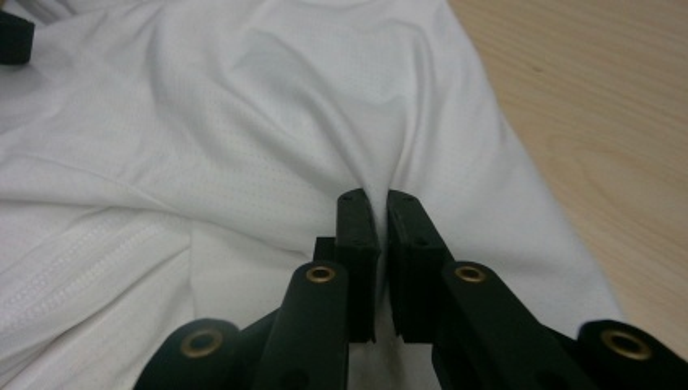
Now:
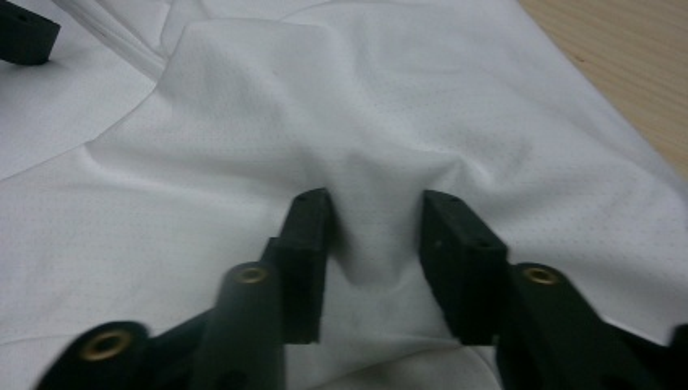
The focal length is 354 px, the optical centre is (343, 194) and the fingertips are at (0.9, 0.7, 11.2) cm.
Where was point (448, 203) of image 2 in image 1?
[401, 203]
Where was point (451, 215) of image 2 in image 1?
[399, 214]
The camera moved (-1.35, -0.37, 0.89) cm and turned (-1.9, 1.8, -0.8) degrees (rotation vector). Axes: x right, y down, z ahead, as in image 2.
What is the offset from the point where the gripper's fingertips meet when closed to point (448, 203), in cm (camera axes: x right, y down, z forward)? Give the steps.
In image 1: (401, 203)
Lens distortion: small
Corrected for the turn = (401, 203) rotated by (1.9, -1.8, 0.8) degrees = (390, 192)
Shift in x = 390 - 448 = -58 px
Pixels from centre = 390 - 343 = 47 px
Depth = (focal length × move right - pixels from centre × move ahead) / shift = (354 × (-1.35) - 47 × 0.89) / (-58) = (-477.9 - 41.83) / (-58) = -519.73 / (-58) = 9.0 cm
Right of the camera = (x - centre x) × depth / focal length = (448 - 343) × 9.0 / 354 = 2.7 cm
Down from the camera = (y - centre y) × depth / focal length = (203 - 194) × 9.0 / 354 = 0.2 cm
Offset = (right, down, depth) - fingertips = (2.7, 0.2, 9.0) - (0.9, 0.7, 11.2) = (1.8, -0.5, -2.2) cm
Between the fingers? maybe
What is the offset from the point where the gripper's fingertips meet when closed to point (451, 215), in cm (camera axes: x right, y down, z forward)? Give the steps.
In image 1: (399, 214)
Lens distortion: small
Corrected for the turn = (399, 214) rotated by (1.9, -1.8, 0.8) degrees = (387, 203)
Shift in x = 387 - 451 = -64 px
Pixels from centre = 387 - 343 = 44 px
Depth = (focal length × move right - pixels from centre × move ahead) / shift = (354 × (-1.35) - 44 × 0.89) / (-64) = (-477.9 - 39.16) / (-64) = -517.06 / (-64) = 8.1 cm
Right of the camera = (x - centre x) × depth / focal length = (451 - 343) × 8.1 / 354 = 2.5 cm
Down from the camera = (y - centre y) × depth / focal length = (215 - 194) × 8.1 / 354 = 0.5 cm
Offset = (right, down, depth) - fingertips = (2.5, 0.5, 8.1) - (0.9, 0.7, 11.2) = (1.6, -0.2, -3.1) cm
Between the fingers? maybe
